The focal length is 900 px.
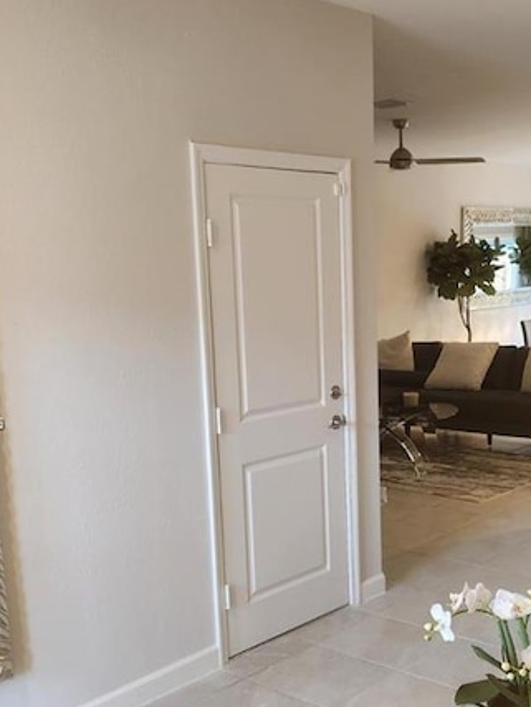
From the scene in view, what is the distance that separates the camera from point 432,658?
3.53 metres

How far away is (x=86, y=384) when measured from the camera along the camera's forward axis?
3092 millimetres

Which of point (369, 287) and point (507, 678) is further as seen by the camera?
point (369, 287)

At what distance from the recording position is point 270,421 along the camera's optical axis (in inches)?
148

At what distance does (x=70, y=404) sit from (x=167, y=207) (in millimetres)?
808

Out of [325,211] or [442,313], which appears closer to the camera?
[325,211]

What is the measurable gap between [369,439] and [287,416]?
58cm

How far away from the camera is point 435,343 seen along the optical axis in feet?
27.8

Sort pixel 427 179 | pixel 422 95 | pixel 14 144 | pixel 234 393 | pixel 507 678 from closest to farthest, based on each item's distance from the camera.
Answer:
pixel 507 678 → pixel 14 144 → pixel 234 393 → pixel 422 95 → pixel 427 179

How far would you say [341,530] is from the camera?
411 cm

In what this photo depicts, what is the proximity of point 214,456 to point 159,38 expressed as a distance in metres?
1.52

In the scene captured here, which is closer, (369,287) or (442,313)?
(369,287)

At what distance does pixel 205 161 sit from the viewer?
344cm

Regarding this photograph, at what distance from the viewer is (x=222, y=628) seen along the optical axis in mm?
3594

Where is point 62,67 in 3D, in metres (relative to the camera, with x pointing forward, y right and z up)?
(3.01, -0.64, 0.90)

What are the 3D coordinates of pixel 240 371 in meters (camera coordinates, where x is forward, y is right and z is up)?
(3.63, -0.10, -0.08)

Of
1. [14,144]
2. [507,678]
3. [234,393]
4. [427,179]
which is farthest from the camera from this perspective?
[427,179]

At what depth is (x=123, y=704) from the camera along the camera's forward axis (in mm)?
3226

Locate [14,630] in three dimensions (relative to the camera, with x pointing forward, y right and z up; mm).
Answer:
(2918, -813, -897)

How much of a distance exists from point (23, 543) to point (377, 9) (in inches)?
102

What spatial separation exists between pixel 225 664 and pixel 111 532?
2.75ft

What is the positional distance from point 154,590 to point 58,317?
3.55 ft

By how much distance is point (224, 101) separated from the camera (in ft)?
11.5
